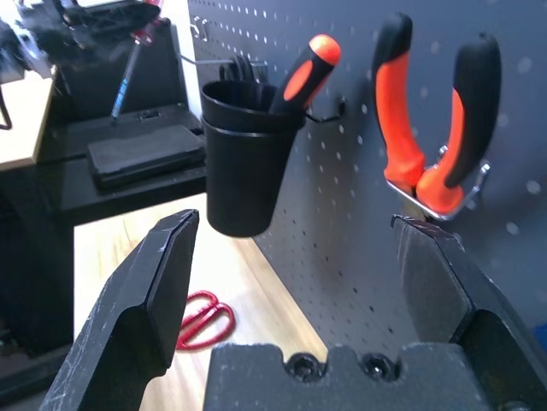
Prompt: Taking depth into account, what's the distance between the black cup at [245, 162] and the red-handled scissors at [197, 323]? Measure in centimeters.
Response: 28.9 centimeters

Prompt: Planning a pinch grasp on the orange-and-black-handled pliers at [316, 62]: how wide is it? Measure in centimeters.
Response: 2.3 centimeters

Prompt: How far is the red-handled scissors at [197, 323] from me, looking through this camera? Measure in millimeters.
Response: 457 millimeters

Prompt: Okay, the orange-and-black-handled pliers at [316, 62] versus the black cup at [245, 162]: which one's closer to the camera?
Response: the orange-and-black-handled pliers

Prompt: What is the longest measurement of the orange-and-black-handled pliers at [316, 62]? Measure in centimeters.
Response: 5.8 centimeters

